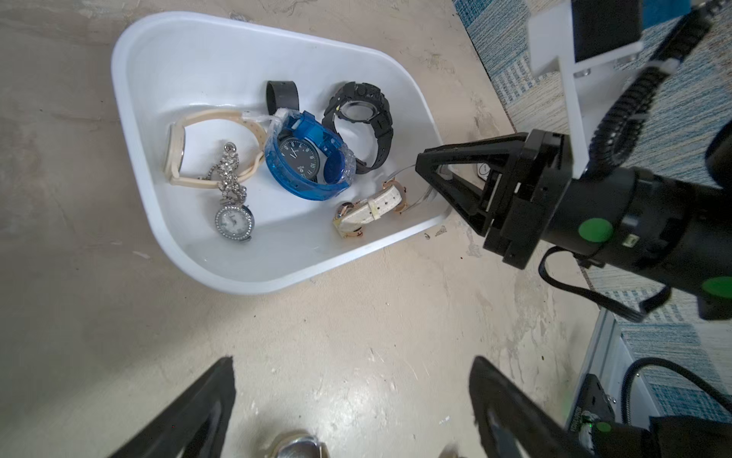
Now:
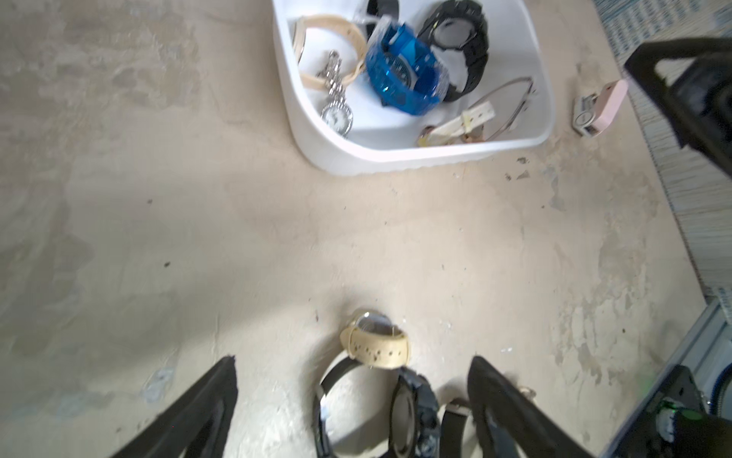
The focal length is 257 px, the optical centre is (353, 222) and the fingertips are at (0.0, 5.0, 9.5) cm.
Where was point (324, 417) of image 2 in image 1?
out of view
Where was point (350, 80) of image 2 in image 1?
[249, 174]
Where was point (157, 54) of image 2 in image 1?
out of view
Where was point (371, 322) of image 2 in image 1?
[293, 449]
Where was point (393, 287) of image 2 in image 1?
[318, 394]
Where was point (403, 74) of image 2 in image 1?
[312, 155]
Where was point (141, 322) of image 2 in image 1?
out of view
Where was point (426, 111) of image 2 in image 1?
[337, 194]
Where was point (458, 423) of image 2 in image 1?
out of view
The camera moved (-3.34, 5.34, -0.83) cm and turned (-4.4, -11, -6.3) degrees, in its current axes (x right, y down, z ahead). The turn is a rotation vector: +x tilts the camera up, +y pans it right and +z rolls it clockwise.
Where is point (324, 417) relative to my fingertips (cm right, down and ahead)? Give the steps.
In image 1: out of view, so can't triangulate
Depth ~ 15.7 cm
Right of the camera ~ -1.8 cm
Down from the camera ~ 11.2 cm
Offset = (right, down, depth) - fingertips = (-1.8, 11.2, 15.7) - (0.0, 5.0, 9.5) = (-1.8, 6.2, 6.2) cm
Between the fingers? no
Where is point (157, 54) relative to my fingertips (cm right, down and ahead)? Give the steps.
In image 1: out of view, so can't triangulate
Depth ~ 17.6 cm
Right of the camera ~ -13.5 cm
Down from the camera ~ -10.8 cm
Offset = (right, down, depth) - fingertips = (-13.5, -10.8, 17.6) - (0.0, 5.0, 9.5) = (-13.5, -15.8, 8.1) cm
Between the fingers? no
